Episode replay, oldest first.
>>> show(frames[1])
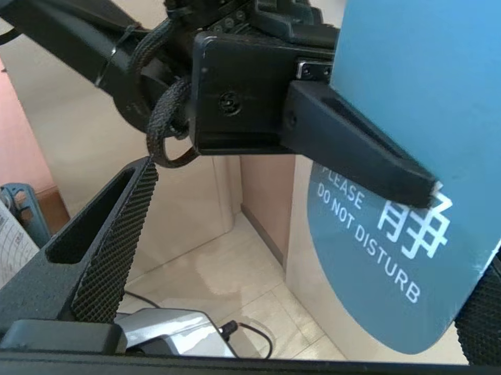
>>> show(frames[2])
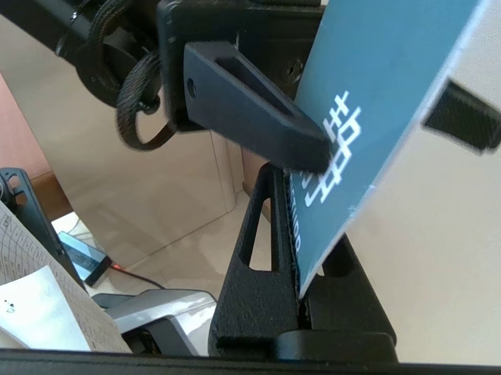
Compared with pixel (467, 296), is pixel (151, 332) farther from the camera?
Yes.
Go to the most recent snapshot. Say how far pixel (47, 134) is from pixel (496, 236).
76.0 cm.
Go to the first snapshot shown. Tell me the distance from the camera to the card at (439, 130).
9.5 cm.
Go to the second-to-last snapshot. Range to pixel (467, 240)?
9.4 cm.
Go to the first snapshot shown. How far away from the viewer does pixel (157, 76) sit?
23.0 cm.
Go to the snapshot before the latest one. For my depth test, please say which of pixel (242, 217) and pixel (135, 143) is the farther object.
Pixel (242, 217).
